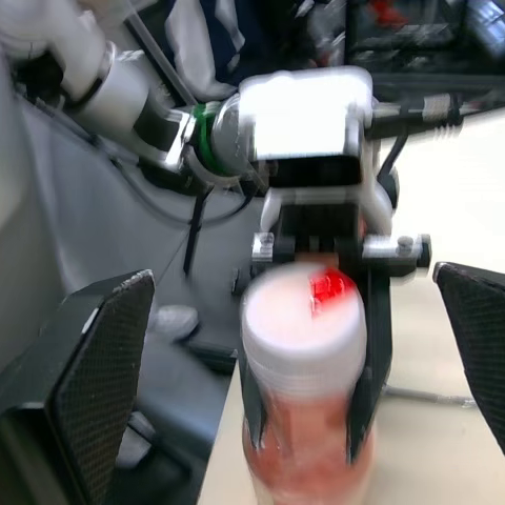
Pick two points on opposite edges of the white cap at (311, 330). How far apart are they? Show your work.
Real size: about 4.0 cm
Edges: (242, 330), (365, 330)
Size in the image = 365 - 242 = 123 px
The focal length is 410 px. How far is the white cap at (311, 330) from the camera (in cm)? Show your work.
Depth = focal length * real size / size in the image = 410 * 4.0 / 123 = 13.3 cm
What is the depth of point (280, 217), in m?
0.197
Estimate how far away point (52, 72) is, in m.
0.285
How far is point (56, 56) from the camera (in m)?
0.280
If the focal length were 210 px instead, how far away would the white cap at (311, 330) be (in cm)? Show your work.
Depth = focal length * real size / size in the image = 210 * 4.0 / 123 = 6.8 cm
